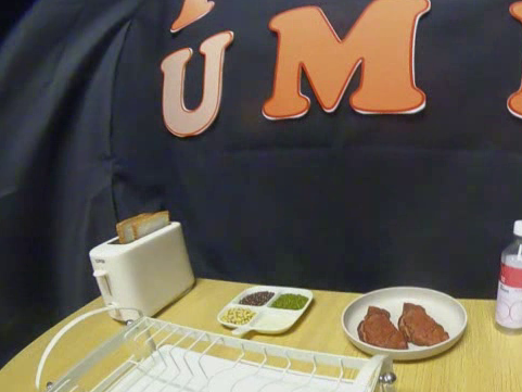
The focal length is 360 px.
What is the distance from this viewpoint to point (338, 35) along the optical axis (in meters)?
0.659

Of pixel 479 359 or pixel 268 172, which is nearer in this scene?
pixel 479 359

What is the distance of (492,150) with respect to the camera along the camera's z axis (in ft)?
1.695

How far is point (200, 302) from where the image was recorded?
72.2 cm

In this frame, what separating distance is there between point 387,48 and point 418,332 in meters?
0.578

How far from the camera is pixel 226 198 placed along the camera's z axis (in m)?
0.887

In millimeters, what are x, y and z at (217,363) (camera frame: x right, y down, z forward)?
(-85, 256, 462)

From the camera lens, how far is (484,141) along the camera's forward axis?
52.3 cm

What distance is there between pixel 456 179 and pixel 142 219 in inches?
24.50

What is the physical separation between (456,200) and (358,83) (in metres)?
0.322

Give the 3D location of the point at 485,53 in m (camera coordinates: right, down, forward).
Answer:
(0.348, -0.314, 0.499)

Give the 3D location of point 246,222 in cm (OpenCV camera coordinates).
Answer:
(-3.7, 6.8, 86.4)

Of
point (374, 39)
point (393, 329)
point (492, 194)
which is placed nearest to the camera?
point (393, 329)

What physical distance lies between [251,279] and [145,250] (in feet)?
1.066

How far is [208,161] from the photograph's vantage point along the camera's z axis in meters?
0.906

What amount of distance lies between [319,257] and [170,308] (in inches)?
13.93

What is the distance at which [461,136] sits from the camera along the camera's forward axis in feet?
1.795

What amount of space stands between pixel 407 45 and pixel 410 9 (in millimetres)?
94

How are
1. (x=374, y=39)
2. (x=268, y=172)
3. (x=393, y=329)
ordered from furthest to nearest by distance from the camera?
(x=268, y=172) → (x=374, y=39) → (x=393, y=329)

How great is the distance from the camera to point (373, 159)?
65.2 centimetres

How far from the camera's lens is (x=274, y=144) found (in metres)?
0.780

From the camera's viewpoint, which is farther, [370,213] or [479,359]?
[370,213]

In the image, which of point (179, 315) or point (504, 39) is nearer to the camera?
point (504, 39)
